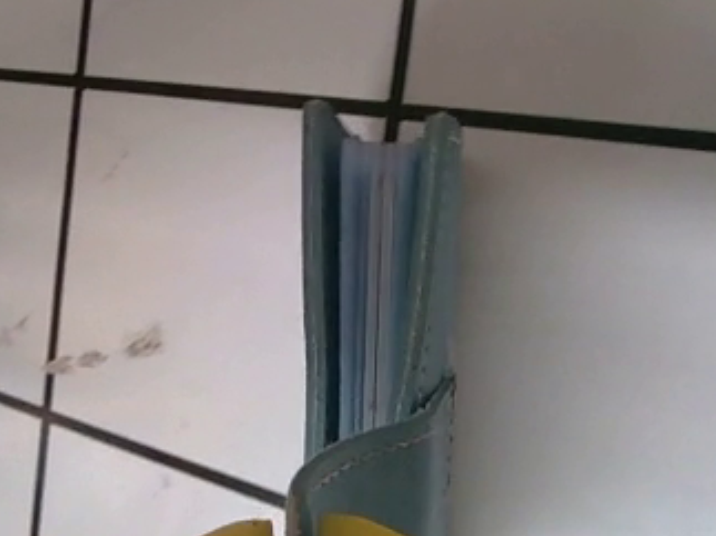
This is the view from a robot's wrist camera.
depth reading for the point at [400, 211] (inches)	7.5
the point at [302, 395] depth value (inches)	8.6
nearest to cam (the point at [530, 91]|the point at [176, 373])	point at [530, 91]
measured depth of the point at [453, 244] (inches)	7.7
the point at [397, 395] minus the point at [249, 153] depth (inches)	-1.2
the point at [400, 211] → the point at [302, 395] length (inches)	2.2
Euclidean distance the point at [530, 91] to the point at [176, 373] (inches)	4.6
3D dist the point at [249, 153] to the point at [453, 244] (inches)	2.4
